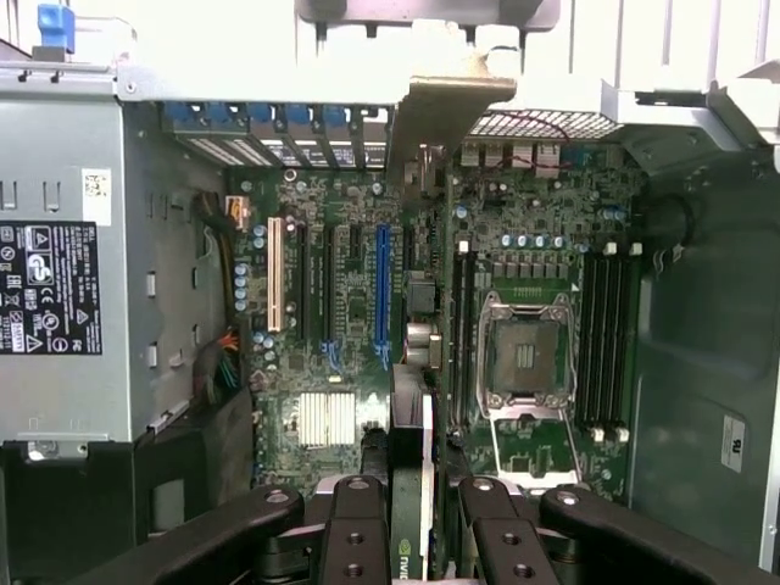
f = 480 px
Measured point to point, the square processor socket at pixel (524, 350) and the motherboard at pixel (358, 283) are 142 mm apart.
The range from the camera to the motherboard at pixel (358, 283) is 375 mm.
The square processor socket at pixel (524, 350) has a depth from the camera of 382 mm.
A grasp on the square processor socket at pixel (524, 350) requires a jaw opening of about 51 mm.
